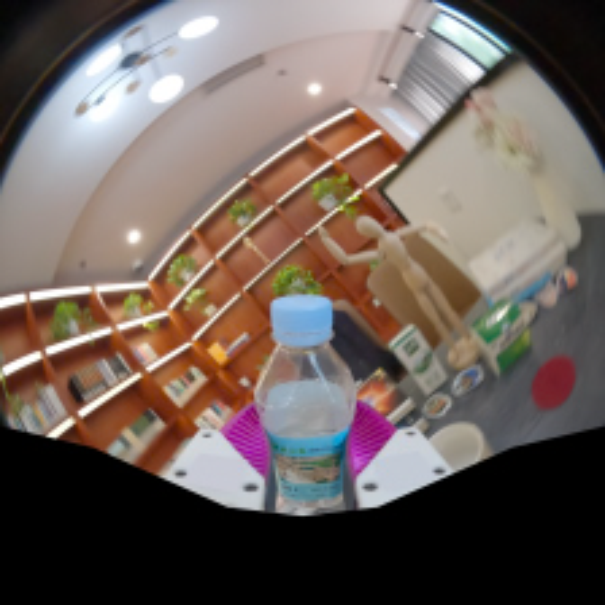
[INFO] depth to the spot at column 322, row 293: 239 centimeters
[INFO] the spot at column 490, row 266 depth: 38 centimeters
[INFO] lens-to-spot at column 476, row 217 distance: 69 centimeters
